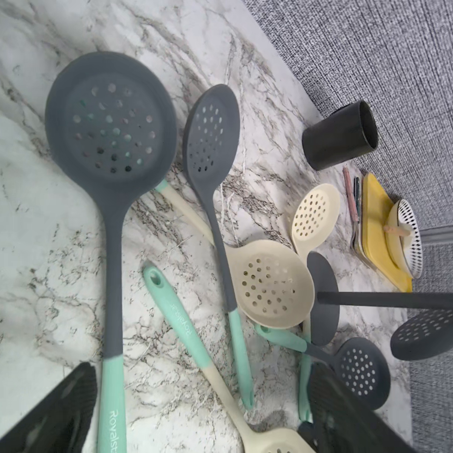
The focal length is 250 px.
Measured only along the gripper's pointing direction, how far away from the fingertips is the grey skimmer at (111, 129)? 16.1 cm
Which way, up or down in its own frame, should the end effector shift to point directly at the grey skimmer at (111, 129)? up
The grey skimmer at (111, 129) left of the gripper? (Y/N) Y
